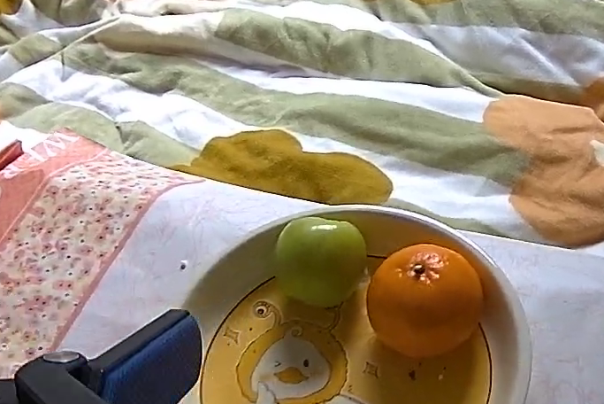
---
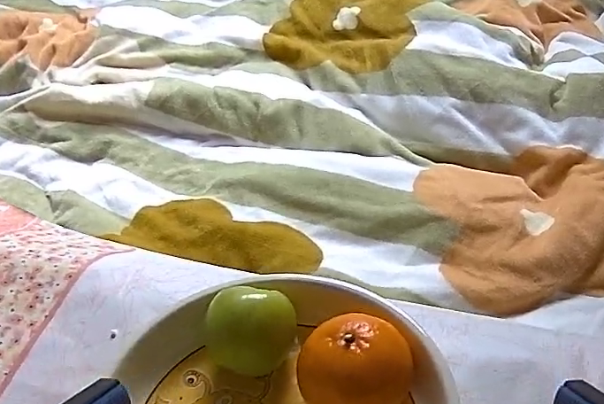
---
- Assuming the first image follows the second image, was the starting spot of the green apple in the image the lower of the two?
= yes
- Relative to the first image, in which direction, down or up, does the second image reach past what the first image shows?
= up
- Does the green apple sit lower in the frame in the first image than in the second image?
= no
